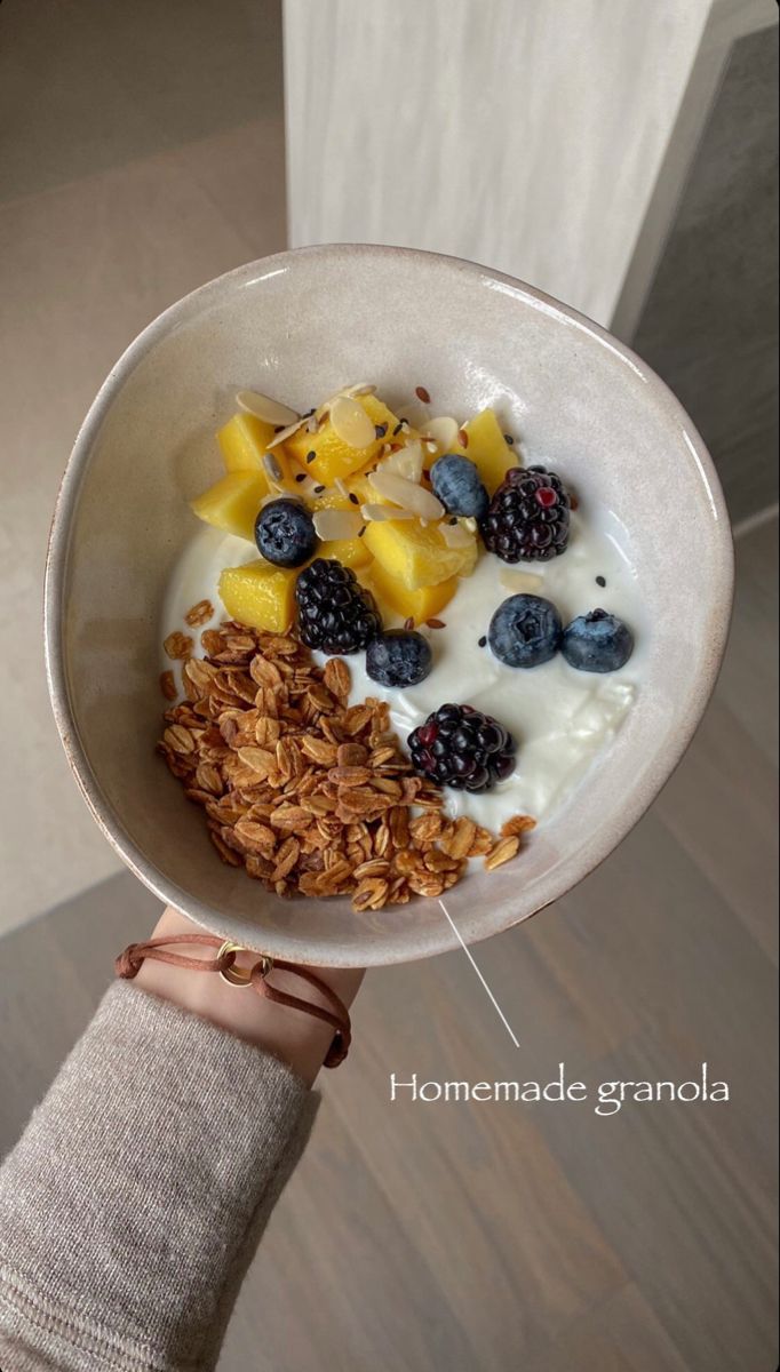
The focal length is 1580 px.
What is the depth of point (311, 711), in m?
0.373
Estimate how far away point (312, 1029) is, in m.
0.380
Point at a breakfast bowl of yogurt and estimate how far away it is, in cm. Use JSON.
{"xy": [381, 603], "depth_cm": 38.2}
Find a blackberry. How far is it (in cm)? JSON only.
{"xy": [462, 748], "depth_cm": 36.0}
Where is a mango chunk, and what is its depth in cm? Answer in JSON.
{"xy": [336, 448], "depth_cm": 37.8}
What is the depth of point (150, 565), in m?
0.378
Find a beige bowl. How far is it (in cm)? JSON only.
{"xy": [299, 366], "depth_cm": 38.7}
